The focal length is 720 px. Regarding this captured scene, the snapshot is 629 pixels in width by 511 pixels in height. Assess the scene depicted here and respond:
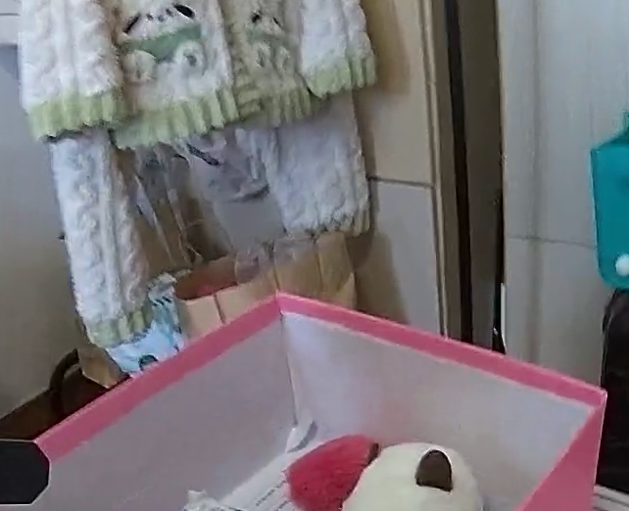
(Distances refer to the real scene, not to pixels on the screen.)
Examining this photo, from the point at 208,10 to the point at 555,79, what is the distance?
0.510 meters

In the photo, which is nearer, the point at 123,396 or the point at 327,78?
the point at 123,396

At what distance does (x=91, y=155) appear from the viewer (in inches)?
39.94

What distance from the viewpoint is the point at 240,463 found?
0.428 meters

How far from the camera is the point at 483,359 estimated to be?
0.346m

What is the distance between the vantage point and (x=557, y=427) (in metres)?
0.324

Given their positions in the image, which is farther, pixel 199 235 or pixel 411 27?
pixel 199 235

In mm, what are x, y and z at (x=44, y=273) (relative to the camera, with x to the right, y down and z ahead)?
(-621, 23, 1612)

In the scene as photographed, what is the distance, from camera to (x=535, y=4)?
39.38 inches

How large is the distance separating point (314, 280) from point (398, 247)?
219 millimetres

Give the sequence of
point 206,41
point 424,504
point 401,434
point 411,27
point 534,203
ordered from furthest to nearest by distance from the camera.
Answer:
point 411,27 > point 534,203 > point 206,41 > point 401,434 > point 424,504

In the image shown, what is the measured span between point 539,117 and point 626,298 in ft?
1.045

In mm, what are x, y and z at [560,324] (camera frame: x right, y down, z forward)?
(409, 107, 1169)

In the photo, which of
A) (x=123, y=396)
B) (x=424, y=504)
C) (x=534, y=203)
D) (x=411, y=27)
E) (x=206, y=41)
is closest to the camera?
(x=424, y=504)

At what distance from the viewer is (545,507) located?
263 mm

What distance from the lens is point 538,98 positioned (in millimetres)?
1051

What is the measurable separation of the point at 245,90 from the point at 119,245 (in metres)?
0.297

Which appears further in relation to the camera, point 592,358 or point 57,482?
point 592,358

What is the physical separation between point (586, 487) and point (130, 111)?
85.4 cm

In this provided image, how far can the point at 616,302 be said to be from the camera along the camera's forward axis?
90.7 cm

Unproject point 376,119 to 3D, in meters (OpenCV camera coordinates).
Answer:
(0.111, -0.254, 1.341)

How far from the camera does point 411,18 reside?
4.024 ft

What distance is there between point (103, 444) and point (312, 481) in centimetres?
11.5
